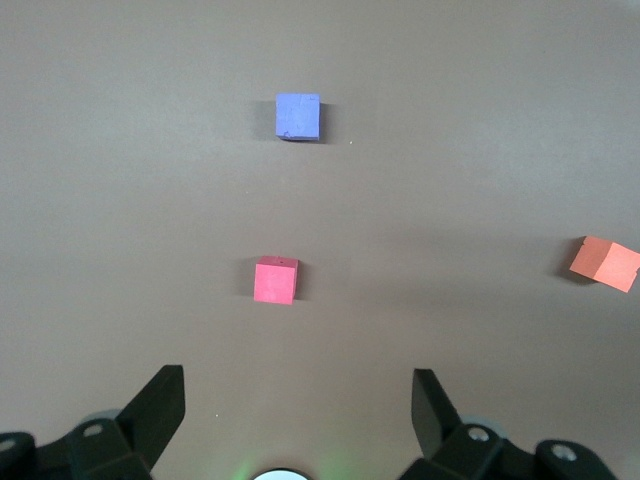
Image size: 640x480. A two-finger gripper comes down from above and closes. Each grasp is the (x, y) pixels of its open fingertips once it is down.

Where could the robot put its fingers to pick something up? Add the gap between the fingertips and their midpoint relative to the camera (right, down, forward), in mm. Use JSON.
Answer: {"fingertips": [[271, 119], [326, 119]], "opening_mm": 82, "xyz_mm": [-36, -187, 577]}

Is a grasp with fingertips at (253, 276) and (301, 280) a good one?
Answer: Yes

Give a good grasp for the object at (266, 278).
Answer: [[251, 275], [302, 281]]

